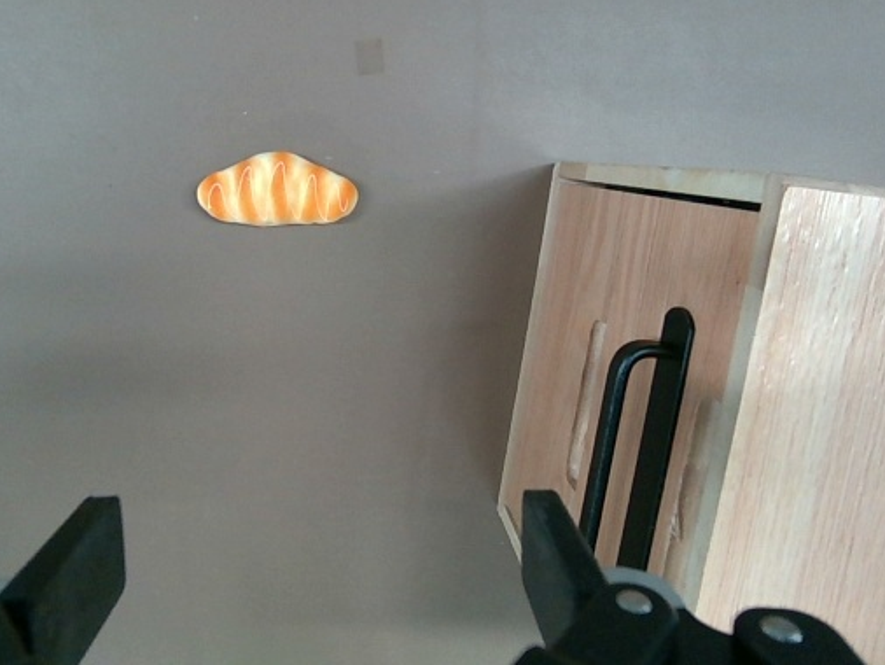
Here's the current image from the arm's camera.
Euclidean distance to the black bar handle @ x=668, y=350 from fingertips ... 0.261m
